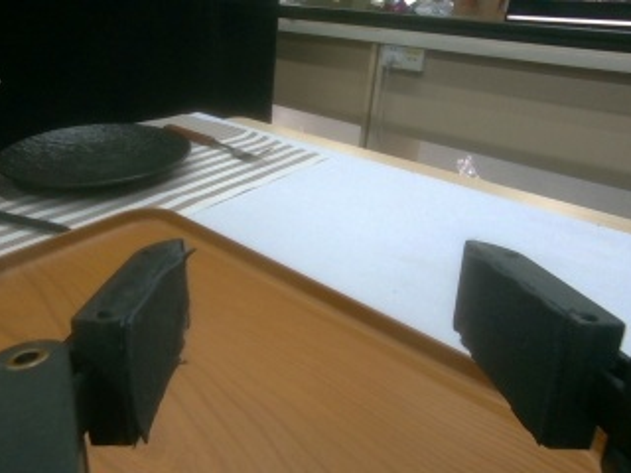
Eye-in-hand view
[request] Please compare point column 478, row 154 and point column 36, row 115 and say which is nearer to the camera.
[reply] Point column 36, row 115 is closest.
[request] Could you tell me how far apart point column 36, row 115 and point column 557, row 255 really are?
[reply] About 671 millimetres apart.
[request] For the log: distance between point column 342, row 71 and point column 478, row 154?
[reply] 540 millimetres or so.
